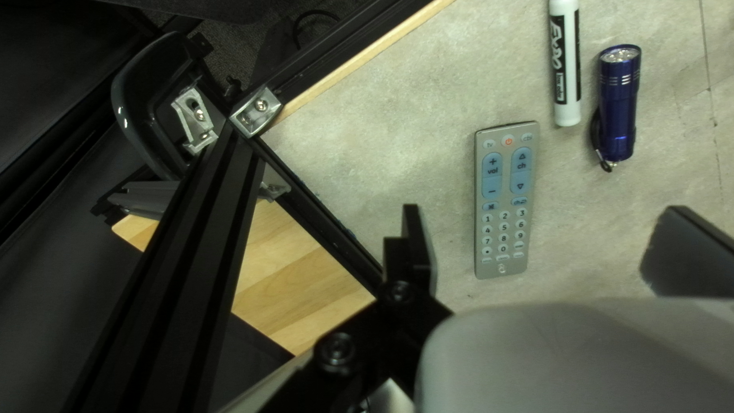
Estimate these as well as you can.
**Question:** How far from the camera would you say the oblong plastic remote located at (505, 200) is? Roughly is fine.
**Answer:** 34cm

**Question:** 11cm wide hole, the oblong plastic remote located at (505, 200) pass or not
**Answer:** yep

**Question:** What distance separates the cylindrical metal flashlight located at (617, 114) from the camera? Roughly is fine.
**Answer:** 30cm

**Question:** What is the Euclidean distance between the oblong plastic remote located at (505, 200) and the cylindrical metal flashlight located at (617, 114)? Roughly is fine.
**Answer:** 10cm

